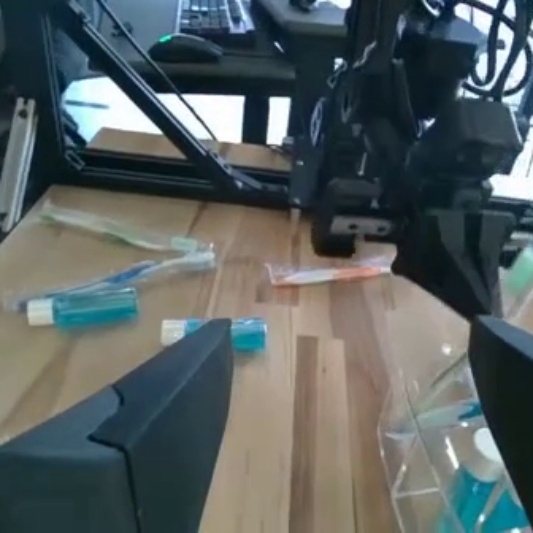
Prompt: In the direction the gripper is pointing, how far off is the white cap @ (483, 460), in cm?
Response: roughly 13.3 cm

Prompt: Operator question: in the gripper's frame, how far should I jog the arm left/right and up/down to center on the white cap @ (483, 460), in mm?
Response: 86 mm to the right; 160 mm down

